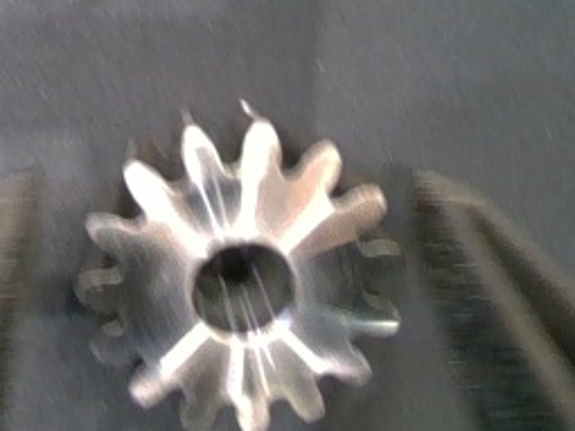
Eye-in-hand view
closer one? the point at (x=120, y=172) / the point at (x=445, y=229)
the point at (x=445, y=229)
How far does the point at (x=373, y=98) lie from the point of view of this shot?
roughly 14 centimetres
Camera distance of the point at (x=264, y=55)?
roughly 14 centimetres
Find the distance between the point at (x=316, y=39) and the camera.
roughly 14 centimetres
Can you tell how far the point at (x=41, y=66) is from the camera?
roughly 13 centimetres
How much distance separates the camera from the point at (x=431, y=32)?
roughly 14 centimetres
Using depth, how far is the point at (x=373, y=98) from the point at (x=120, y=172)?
roughly 5 centimetres
